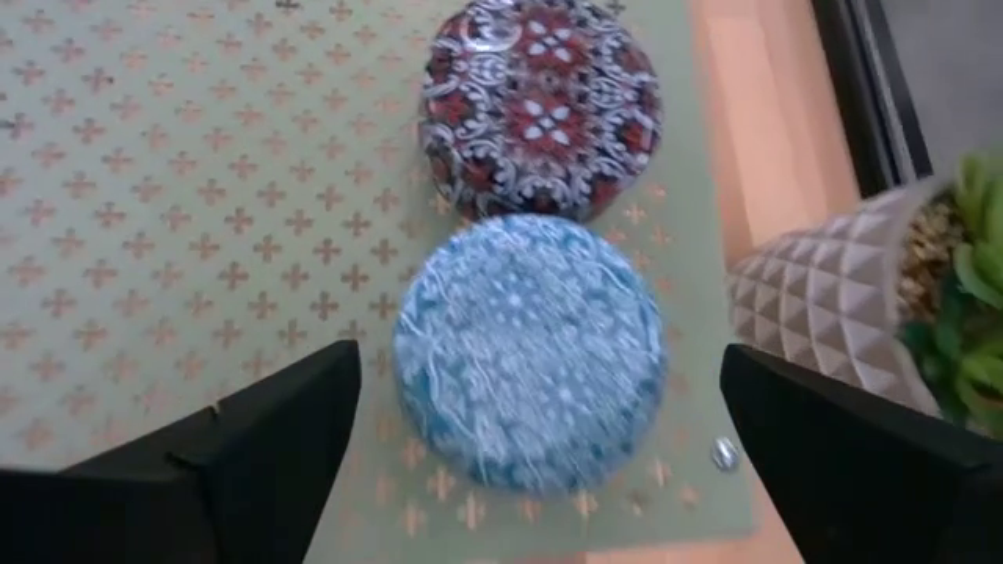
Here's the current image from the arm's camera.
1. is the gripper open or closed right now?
it's open
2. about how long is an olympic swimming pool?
an olympic swimming pool is 50 metres long.
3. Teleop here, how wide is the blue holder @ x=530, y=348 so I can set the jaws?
around 60 mm
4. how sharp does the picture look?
it's fairly soft and blurry overall.
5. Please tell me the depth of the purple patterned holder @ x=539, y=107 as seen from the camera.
around 124 mm
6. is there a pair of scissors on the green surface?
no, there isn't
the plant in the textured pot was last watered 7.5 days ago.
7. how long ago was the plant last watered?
7.5 days ago
